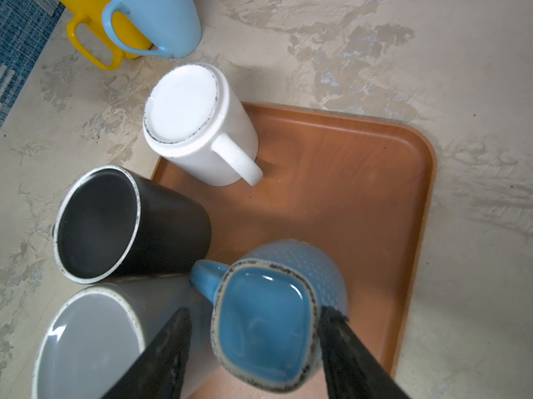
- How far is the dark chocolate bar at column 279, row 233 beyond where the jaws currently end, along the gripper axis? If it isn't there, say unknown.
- unknown
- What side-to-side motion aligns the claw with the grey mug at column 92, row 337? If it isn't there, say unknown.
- left by 3.4 inches
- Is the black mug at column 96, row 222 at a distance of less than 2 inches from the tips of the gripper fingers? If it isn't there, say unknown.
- no
